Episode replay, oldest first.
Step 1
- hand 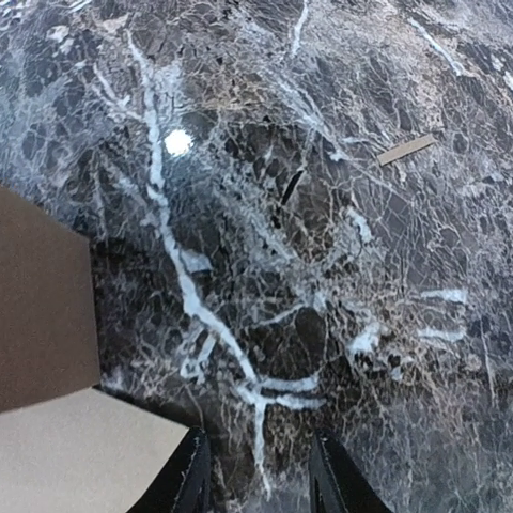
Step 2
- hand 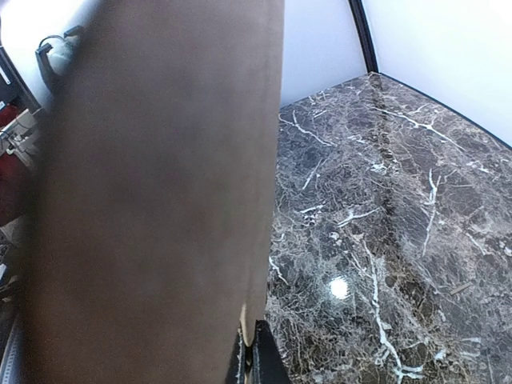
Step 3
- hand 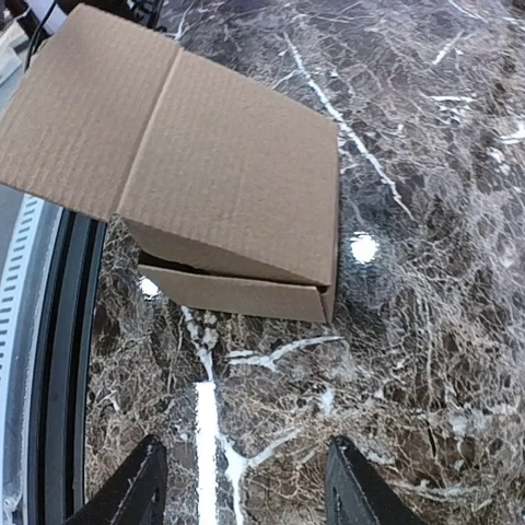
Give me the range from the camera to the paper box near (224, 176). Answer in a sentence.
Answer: It's 16.1cm away.
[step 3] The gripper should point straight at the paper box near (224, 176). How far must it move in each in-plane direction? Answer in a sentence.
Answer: It needs 1.0cm to the left and 5.2cm up.
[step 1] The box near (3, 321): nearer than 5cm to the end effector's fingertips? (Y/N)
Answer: N
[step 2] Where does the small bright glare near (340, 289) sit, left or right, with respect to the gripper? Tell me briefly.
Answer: Going by the photo, right.
